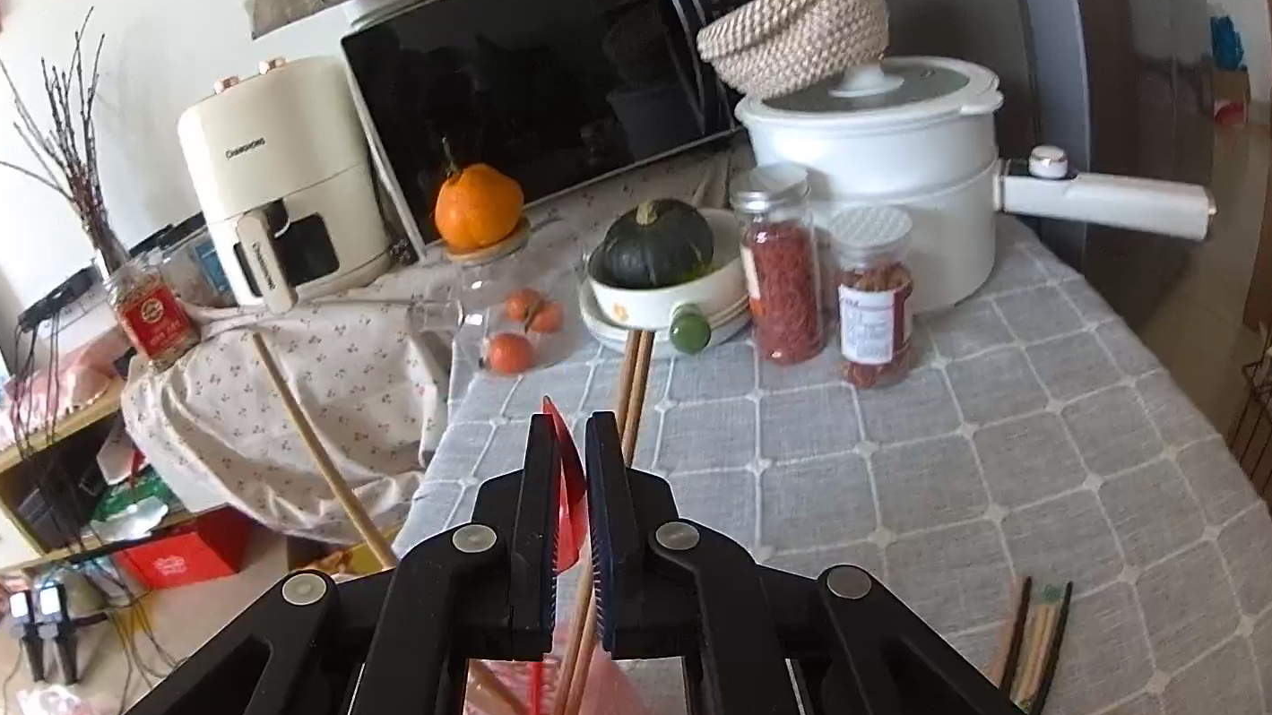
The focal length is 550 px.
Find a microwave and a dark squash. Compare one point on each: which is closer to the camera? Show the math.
Microwave: pixel (550, 64), depth: about 52.8 cm
Dark squash: pixel (660, 243), depth: about 44.9 cm
Depths: 44.9 < 52.8
Closer to the camera: dark squash
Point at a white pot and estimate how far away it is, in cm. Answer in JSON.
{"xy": [904, 133], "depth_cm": 31.0}
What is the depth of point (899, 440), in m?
0.300
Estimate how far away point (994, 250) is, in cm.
40.9
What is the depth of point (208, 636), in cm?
64.0
